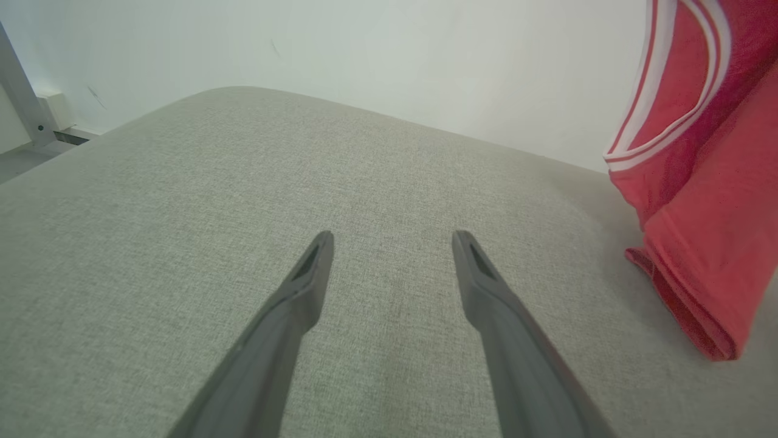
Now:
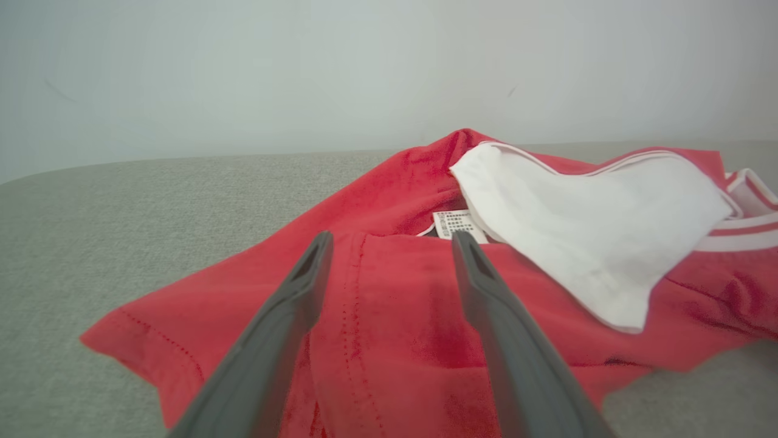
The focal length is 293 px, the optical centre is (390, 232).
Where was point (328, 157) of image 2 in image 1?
[447, 132]
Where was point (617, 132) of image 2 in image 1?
hidden
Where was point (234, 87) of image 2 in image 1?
[381, 88]
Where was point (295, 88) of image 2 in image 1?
[418, 98]
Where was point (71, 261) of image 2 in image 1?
[332, 129]
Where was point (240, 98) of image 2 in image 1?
[381, 96]
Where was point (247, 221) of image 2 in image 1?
[414, 140]
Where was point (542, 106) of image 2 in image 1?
[580, 152]
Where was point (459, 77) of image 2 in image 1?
[527, 118]
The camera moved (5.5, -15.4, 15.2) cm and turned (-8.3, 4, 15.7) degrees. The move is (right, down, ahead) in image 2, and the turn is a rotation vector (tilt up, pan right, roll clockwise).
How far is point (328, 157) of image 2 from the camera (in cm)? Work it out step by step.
In image 1: (447, 132)
Lens distortion: small
With the camera's turn undone = (447, 132) rotated by (8.3, -4, -15.7) degrees = (393, 73)
Parallax in y = 73 − 157 = -84 px
Pixels from centre = 73 − 232 = -159 px
Depth = (focal length × move down − pixels from centre × move ahead) / parallax = (293 × (-15.4) − (-159) × 15.2) / (-84) = (-4512.2 − (-2416.8)) / (-84) = -2095.4 / (-84) = 24.9 cm
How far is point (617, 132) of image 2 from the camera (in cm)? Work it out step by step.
In image 1: hidden, so can't triangulate
Depth by eye ≈ 45.7 cm
